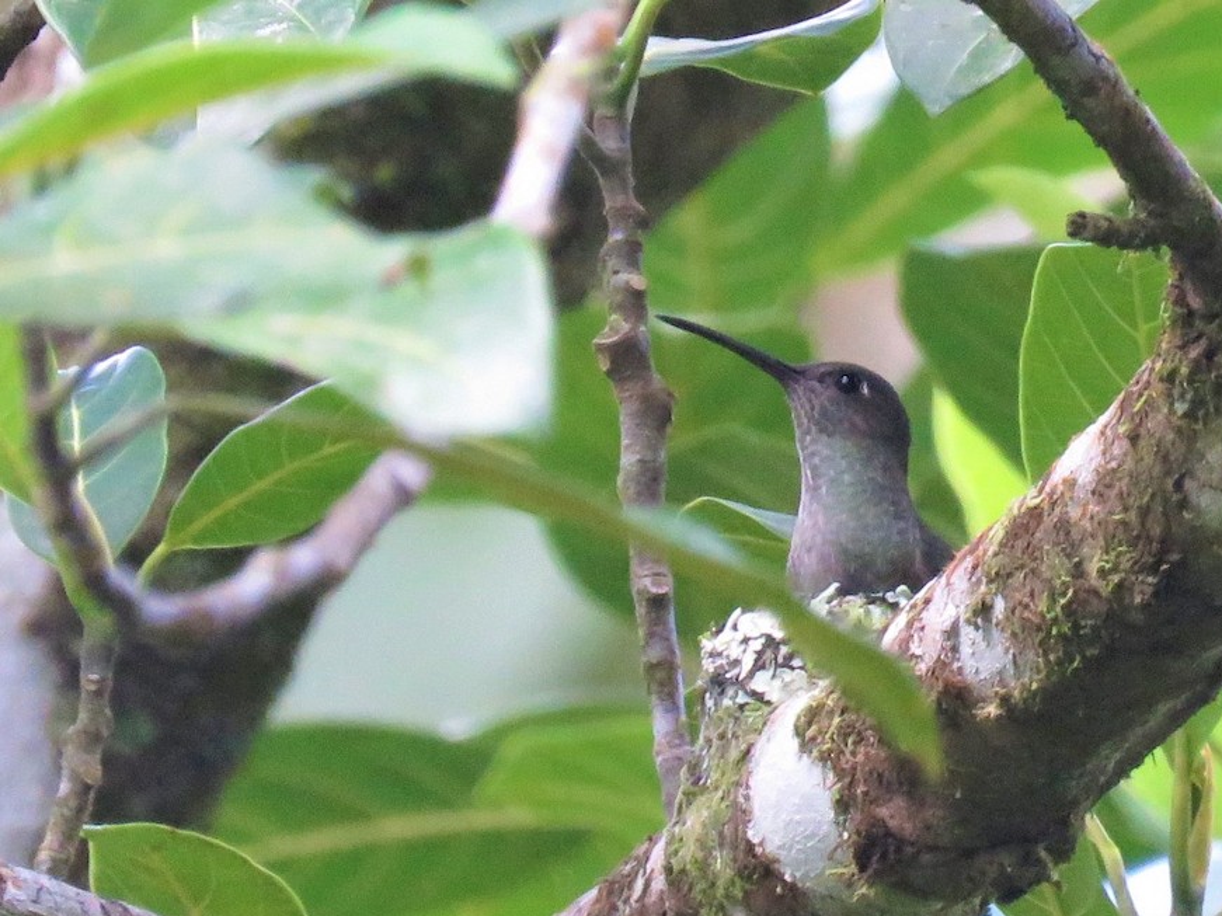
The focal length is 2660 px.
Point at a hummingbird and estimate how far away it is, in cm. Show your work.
Position in the image: (845, 476)
Edges: (717, 330), (895, 587)
Size in pixels = √((895 − 717)² + (587 − 330)²) = 313 px
Physical size ≈ 5.1 cm
Distance from the camera = focal length × physical size / size in pixels = 2660 × 5.1 / 313 = 43.3 cm
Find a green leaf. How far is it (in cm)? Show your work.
Position in the image: (439, 812)
Edges: (218, 832), (658, 796)
Size in pixels = √((658 − 218)² + (832 − 796)²) = 441 px
Physical size ≈ 7.2 cm
Distance from the camera = focal length × physical size / size in pixels = 2660 × 7.2 / 441 = 43.4 cm
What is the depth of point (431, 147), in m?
0.39
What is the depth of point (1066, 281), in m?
0.32
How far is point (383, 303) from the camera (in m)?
0.21
